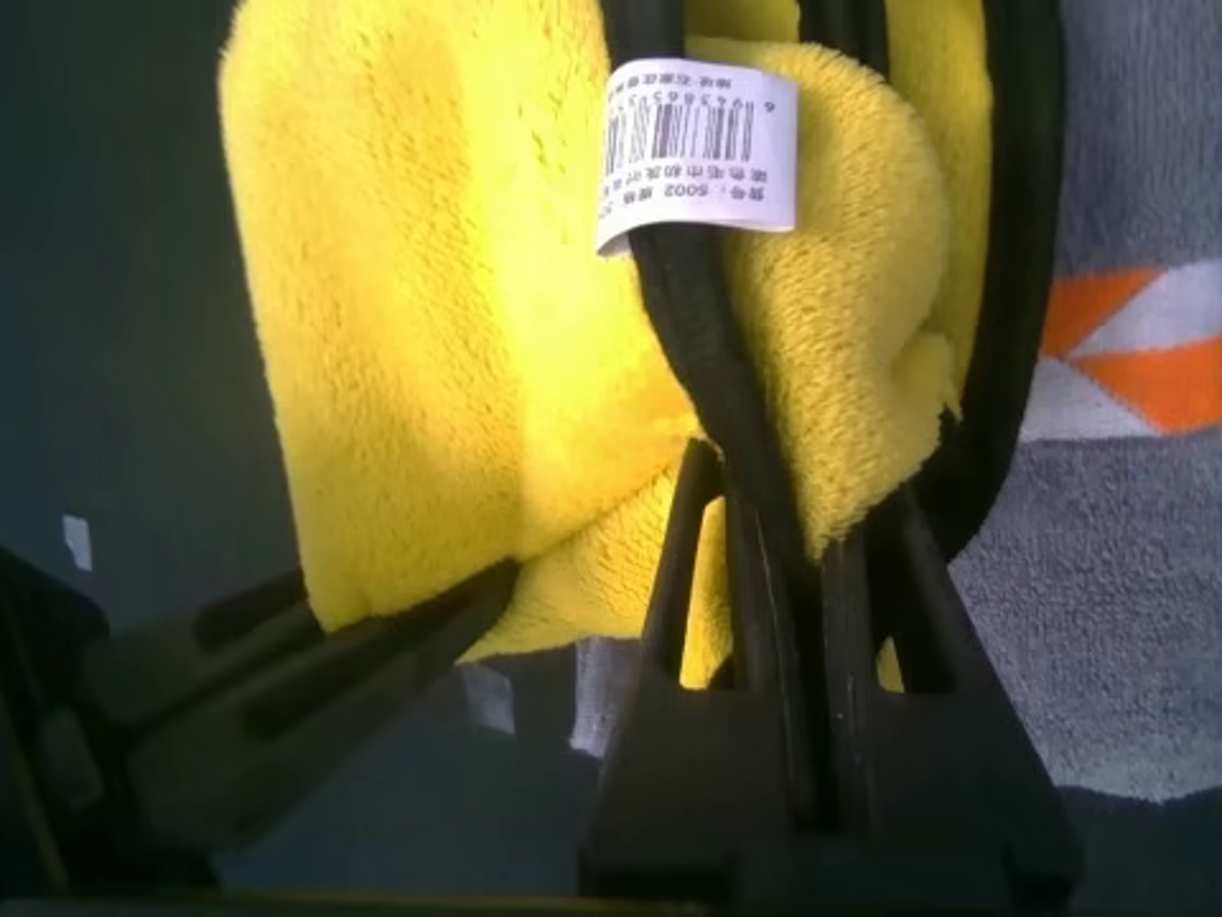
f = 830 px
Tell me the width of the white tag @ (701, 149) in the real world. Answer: 2.0 centimetres
